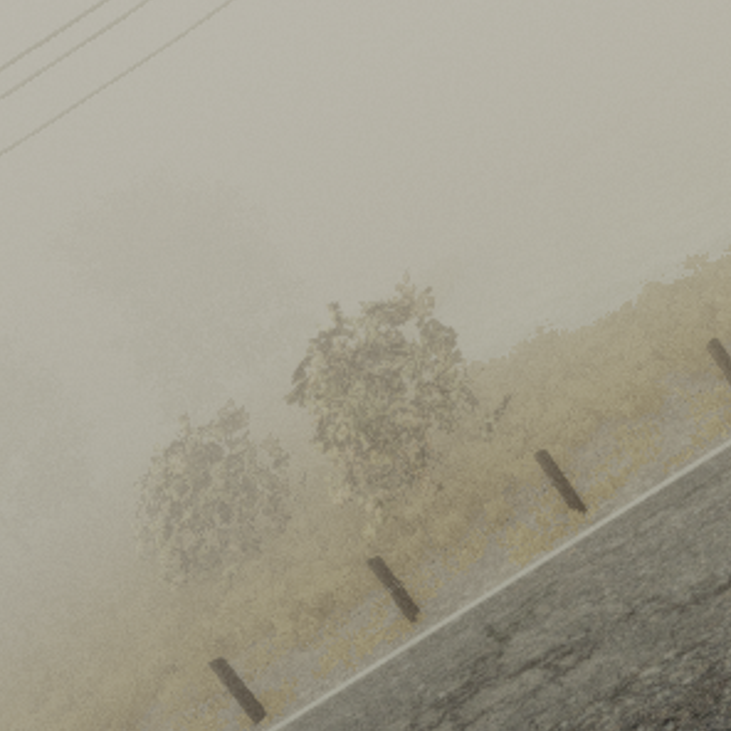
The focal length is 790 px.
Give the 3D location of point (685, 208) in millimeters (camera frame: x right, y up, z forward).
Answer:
(10093, 4920, 23183)

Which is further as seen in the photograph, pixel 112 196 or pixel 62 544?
pixel 112 196

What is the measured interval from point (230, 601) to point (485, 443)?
5.19 m

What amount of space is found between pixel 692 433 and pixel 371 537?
5979mm

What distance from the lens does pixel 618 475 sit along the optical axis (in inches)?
412

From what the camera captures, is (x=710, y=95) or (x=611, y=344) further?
(x=710, y=95)

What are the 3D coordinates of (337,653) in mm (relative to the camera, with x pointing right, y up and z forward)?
(-247, -3787, 11640)

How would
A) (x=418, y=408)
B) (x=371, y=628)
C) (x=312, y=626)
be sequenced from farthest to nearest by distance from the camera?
(x=418, y=408), (x=312, y=626), (x=371, y=628)

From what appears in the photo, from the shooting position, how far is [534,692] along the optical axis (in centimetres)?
750

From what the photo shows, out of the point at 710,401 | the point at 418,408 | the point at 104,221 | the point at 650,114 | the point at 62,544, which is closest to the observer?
the point at 710,401

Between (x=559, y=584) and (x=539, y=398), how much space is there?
6.12 metres

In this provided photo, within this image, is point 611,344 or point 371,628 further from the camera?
point 611,344

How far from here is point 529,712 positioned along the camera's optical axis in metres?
7.31

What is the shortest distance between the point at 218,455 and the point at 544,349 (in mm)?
8118

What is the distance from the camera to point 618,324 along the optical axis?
14729 mm

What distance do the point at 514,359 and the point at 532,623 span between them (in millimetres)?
10986

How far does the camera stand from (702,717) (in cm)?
581

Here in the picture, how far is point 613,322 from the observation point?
15.6 metres
